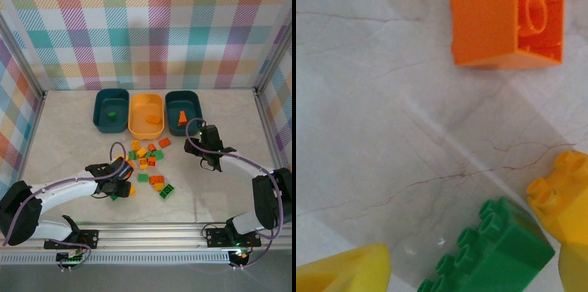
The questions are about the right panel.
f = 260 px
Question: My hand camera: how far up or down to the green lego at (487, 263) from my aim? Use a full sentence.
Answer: In the end effector frame, the vertical misalignment between the approach axis and the green lego at (487, 263) is 0.2 centimetres down.

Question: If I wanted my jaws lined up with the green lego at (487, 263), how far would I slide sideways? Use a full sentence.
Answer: Centering the tool tip on the green lego at (487, 263) calls for a sideways translation of 0.4 centimetres to the right.

